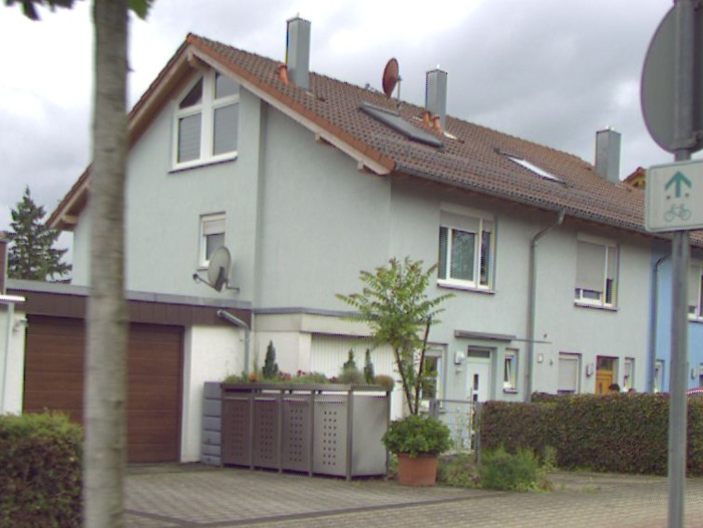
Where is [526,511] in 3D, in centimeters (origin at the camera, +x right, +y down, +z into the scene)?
(173, 238, 999)

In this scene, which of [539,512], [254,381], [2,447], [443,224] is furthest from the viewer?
[443,224]

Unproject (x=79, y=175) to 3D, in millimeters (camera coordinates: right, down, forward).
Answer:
(-7076, -2231, 25654)

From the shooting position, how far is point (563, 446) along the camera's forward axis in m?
16.2

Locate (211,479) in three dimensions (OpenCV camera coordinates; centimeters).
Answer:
(-182, 267, 1259)

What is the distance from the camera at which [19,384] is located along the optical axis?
13.4m

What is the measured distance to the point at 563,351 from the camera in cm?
2338

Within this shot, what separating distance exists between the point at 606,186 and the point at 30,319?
60.4ft

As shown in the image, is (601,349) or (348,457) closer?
(348,457)

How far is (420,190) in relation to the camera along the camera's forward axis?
19.8 metres

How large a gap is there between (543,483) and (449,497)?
2167mm

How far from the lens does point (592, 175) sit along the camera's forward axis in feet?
97.3

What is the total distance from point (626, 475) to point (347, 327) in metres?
4.95

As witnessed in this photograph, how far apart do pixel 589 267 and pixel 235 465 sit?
1228 cm

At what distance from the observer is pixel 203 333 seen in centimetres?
1585

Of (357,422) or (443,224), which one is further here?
(443,224)

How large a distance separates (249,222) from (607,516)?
12.9 m

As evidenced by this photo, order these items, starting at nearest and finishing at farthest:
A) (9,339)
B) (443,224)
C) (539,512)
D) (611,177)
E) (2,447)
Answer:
(2,447), (539,512), (9,339), (443,224), (611,177)

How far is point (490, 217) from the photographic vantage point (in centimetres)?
2161

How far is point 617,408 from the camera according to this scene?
15543mm

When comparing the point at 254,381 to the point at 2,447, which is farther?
the point at 254,381

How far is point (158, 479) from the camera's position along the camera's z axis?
12394 mm

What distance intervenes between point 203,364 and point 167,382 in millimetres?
662
